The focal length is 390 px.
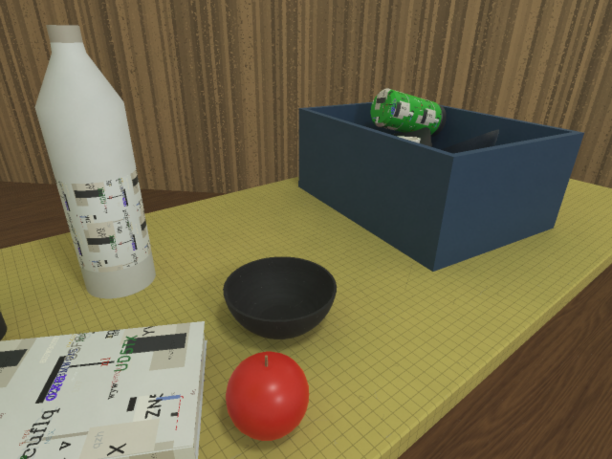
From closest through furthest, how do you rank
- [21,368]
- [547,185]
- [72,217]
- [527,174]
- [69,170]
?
1. [21,368]
2. [69,170]
3. [72,217]
4. [527,174]
5. [547,185]

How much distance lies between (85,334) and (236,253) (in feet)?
0.812

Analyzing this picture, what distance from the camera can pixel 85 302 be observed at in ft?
1.629

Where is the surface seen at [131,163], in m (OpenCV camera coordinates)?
(-0.207, -0.078, 0.469)

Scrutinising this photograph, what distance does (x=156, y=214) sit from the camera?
0.738 metres

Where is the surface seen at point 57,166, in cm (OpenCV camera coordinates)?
(-27.2, -6.9, 43.2)

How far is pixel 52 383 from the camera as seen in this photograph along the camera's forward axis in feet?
1.141

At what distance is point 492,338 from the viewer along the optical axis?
0.448 meters

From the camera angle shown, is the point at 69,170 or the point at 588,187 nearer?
the point at 69,170

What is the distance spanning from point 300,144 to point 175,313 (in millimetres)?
472

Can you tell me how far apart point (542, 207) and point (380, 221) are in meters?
0.273

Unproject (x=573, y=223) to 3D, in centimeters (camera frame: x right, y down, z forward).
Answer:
(49.1, -1.1, 72.6)

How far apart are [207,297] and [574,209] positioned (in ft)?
2.374

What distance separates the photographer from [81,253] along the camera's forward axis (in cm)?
48.1

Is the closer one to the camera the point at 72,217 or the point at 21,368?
the point at 21,368

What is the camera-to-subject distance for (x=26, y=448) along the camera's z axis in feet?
0.965

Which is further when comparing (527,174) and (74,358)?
(527,174)

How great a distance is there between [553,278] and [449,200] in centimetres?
19.5

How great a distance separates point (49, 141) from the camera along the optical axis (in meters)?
0.421

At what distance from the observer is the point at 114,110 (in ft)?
1.411

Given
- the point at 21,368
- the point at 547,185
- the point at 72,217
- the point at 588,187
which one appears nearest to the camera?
the point at 21,368

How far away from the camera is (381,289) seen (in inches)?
20.89

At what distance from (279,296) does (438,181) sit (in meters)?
0.259
